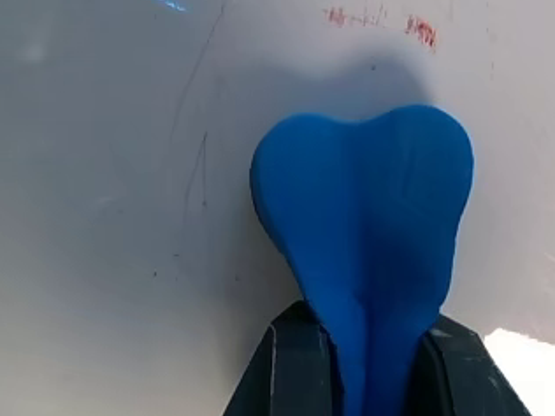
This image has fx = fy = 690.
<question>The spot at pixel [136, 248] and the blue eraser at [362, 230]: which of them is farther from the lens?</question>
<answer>spot at pixel [136, 248]</answer>
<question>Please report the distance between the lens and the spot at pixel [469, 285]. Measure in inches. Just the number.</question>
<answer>5.5</answer>
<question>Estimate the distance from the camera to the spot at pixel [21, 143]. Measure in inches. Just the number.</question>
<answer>5.0</answer>
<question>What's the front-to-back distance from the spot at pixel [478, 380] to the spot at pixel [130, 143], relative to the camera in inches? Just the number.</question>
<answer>1.4</answer>
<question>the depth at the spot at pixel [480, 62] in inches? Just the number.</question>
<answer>5.0</answer>
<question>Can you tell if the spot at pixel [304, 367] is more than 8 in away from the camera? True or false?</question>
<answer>False.</answer>
